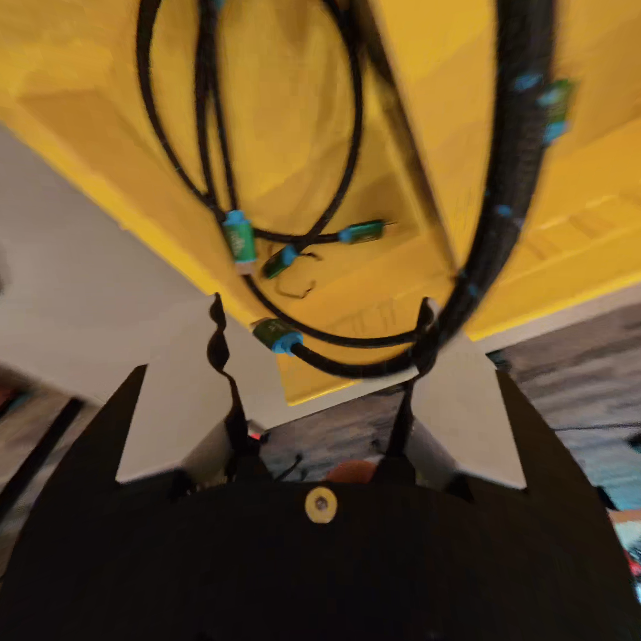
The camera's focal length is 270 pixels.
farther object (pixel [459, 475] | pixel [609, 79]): Pixel [609, 79].
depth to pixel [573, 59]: 6in.
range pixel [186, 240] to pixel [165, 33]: 4in.
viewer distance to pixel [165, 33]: 5in.
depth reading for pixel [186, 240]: 7in.
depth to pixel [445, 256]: 7in.
